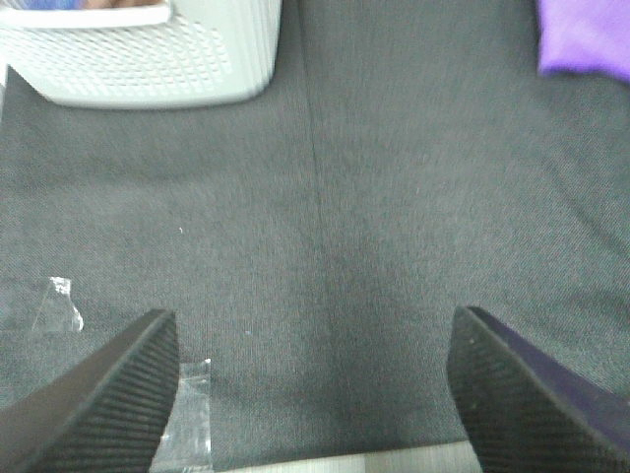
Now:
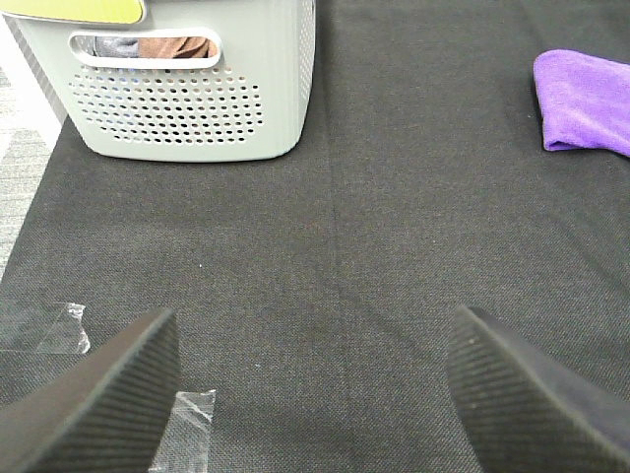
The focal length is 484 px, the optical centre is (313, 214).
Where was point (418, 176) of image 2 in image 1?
[403, 111]
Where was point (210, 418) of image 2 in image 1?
[208, 387]
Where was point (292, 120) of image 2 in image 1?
[263, 57]
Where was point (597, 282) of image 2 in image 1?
[577, 227]
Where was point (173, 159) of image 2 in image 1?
[136, 107]
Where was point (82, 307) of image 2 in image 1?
[68, 282]
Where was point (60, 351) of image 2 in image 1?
[55, 329]
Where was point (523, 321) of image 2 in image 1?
[501, 273]
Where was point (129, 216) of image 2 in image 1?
[98, 175]
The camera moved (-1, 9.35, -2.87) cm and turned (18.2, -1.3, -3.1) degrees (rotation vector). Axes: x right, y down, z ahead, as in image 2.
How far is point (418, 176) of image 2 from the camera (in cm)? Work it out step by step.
Same point in image 1: (403, 111)
Lens distortion: small
With the camera's turn undone = (403, 111) rotated by (-18.2, 1.3, 3.1) degrees = (414, 272)
Shift in y = 272 - 176 = 96 px
Pixels from centre = 272 - 214 = 58 px
Depth = (focal length · move down - pixels from centre · move ahead) / shift = (484 · 9.35 - 58 · (-2.87)) / 96 = (4525.4 - (-166.46)) / 96 = 4691.86 / 96 = 48.9 cm
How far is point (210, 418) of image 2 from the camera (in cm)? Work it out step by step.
Same point in image 1: (208, 387)
Lens distortion: small
With the camera's turn undone = (208, 387) rotated by (-18.2, 1.3, 3.1) degrees = (185, 581)
Shift in y = 581 - 418 = 163 px
Pixels from centre = 581 - 214 = 367 px
Depth = (focal length · move down - pixels from centre · move ahead) / shift = (484 · 9.35 - 367 · (-2.87)) / 163 = (4525.4 - (-1053.29)) / 163 = 5578.69 / 163 = 34.2 cm
